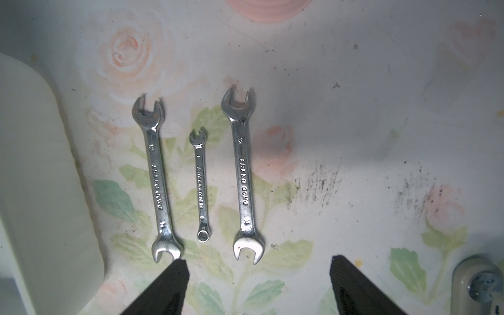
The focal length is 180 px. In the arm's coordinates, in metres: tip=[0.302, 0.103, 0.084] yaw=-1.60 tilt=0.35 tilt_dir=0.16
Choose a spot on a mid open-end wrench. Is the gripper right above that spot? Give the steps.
Mid open-end wrench: at (198, 141)
Going straight down, the gripper lands at: (259, 209)
Gap right in the picture ≈ -0.056 m
Gap up in the picture ≈ 0.059 m
Picture right, in the arm's axes = (cos(yaw), sin(yaw)) = (cos(-1.60), sin(-1.60)) = (-0.029, -1.000)
Picture up, in the arm's axes = (-sin(yaw), cos(yaw)) = (1.000, -0.029)
Move = gap right * picture right + gap up * picture up = -0.056 * (-0.029, -1.000) + 0.059 * (1.000, -0.029) = (0.061, 0.054) m
New position = tip + move = (0.302, 0.103) + (0.061, 0.054) = (0.363, 0.157) m
Distance to move = sqrt(0.061^2 + 0.054^2) = 0.081 m
Lined up (within 0.02 m)? 0.081 >= 0.02, so no
